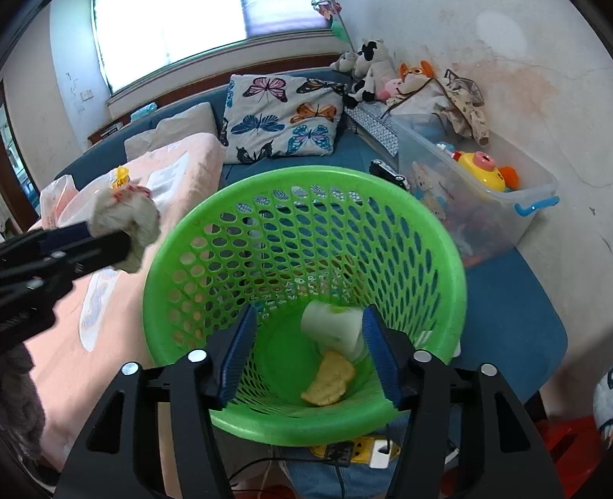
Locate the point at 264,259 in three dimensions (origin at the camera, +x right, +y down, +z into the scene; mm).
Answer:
(-57, 14, 327)

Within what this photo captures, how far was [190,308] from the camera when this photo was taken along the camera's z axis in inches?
8.36

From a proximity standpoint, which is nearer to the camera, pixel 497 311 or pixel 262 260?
pixel 262 260

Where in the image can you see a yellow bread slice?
[330, 378]

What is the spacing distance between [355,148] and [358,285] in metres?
0.843

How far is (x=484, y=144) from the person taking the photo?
1.700 feet

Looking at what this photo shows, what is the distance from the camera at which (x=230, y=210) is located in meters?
0.268

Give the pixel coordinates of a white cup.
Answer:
(334, 328)

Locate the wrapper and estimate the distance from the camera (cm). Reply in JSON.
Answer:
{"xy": [126, 218], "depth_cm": 11.1}

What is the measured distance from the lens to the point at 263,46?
4.347 ft

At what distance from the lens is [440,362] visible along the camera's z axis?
0.219ft

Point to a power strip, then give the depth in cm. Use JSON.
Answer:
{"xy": [353, 449], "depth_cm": 26.8}

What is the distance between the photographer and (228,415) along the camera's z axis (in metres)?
0.105

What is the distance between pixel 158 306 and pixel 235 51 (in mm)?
1988

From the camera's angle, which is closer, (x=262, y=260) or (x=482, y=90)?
(x=262, y=260)

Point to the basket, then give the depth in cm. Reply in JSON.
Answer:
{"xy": [191, 245], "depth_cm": 23.3}

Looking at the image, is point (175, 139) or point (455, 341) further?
point (175, 139)

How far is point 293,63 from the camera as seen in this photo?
1.180m

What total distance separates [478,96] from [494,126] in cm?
10.4

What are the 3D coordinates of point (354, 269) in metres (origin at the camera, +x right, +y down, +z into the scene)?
(0.068, 0.028, 0.336)

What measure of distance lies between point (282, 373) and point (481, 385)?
314 millimetres

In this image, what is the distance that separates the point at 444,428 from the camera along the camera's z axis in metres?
0.041
